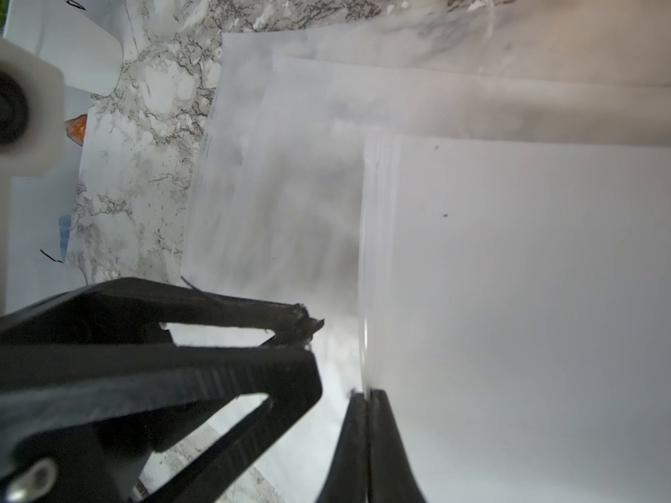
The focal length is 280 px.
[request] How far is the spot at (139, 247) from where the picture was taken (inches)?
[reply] 12.2
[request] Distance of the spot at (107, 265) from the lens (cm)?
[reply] 35.3
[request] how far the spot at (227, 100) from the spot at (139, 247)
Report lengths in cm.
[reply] 17.5
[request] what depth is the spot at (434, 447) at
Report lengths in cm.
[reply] 12.7
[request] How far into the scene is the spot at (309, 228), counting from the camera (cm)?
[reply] 17.7
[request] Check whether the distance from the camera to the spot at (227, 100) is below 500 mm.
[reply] Yes
